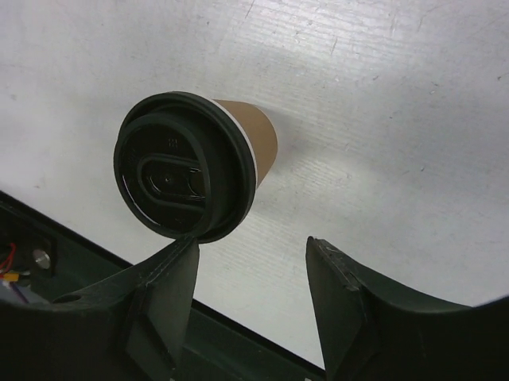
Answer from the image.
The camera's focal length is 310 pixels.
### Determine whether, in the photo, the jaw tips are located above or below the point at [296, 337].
above

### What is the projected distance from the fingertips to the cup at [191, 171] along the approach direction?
3.0 cm

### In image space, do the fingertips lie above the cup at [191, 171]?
no

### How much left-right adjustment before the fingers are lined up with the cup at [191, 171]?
2.9 cm left

